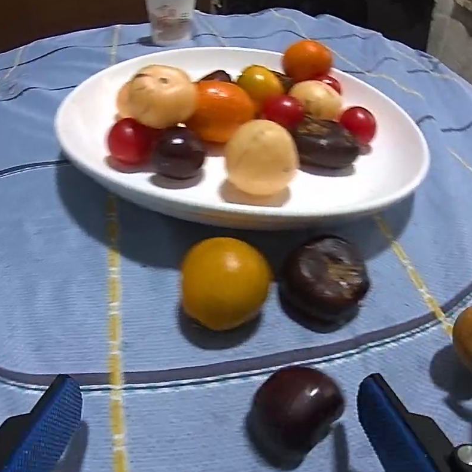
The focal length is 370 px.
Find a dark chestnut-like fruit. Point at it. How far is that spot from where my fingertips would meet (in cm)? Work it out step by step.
Where the fingertips would meet: at (217, 376), depth ≈ 13.1 cm
Dark chestnut-like fruit: at (324, 278), depth ≈ 15.3 cm
Forward = object depth - fingertip depth = 15.3 - 13.1 = 2.2 cm
Right of the fingertips ≈ 4.6 cm
Down from the fingertips ≈ -3.6 cm
Straight-line distance = √(forward² + right² + down²) = √(2.2² + 4.6² + (-3.6)²) = 6.2 cm
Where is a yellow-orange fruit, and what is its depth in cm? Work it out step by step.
Pixel: (225, 282)
Edge pixels: (227, 237), (227, 331)
Size in pixels = 331 - 237 = 94 px
Physical size ≈ 3.7 cm
Depth = focal length × physical size / size in pixels = 370 × 3.7 / 94 = 14.6 cm
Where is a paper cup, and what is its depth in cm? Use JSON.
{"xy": [170, 15], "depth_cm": 39.3}
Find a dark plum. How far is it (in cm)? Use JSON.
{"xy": [297, 408], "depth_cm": 11.3}
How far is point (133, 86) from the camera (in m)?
0.182
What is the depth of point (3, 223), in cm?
19.7
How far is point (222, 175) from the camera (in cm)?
21.4
